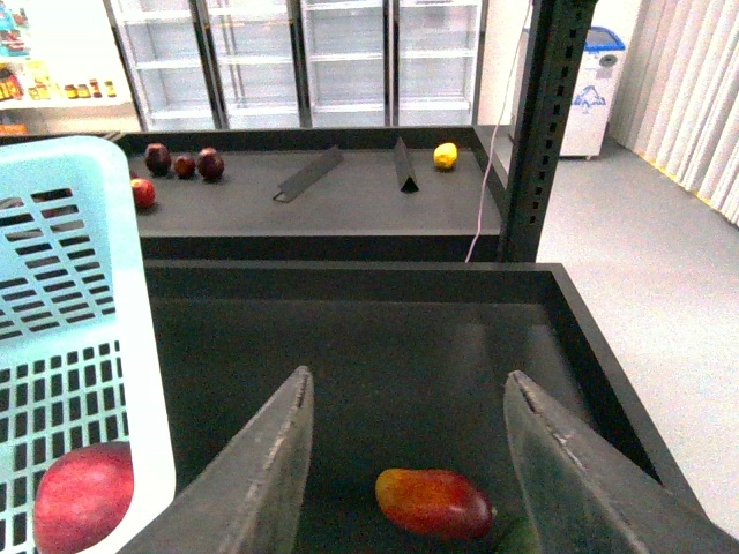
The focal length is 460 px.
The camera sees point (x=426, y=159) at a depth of 142.0 centimetres.
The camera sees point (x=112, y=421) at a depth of 38.2 centimetres.
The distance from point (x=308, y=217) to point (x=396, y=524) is 75.6 centimetres.
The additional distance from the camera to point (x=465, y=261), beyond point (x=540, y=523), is 79.1 centimetres.
